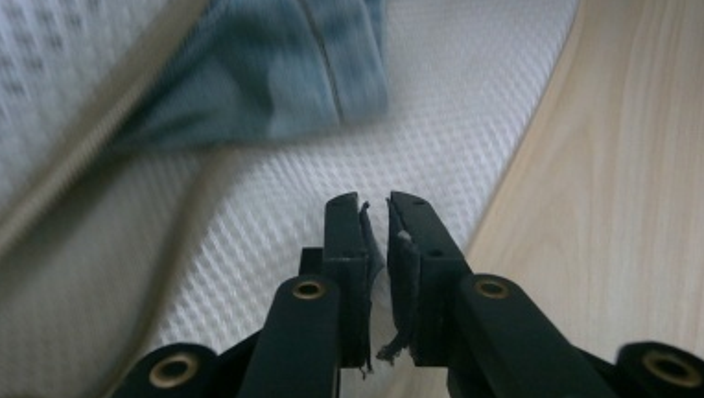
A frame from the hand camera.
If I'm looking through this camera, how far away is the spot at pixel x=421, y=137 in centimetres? 14.0 centimeters
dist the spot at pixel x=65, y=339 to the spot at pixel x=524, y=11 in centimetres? 20.1 centimeters
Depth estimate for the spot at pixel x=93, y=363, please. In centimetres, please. 11.1 centimeters
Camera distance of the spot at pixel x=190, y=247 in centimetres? 10.4 centimeters
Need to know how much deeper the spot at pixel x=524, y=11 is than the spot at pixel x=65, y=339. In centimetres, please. 5.4 centimeters
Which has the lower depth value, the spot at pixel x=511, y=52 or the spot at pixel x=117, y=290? the spot at pixel x=117, y=290
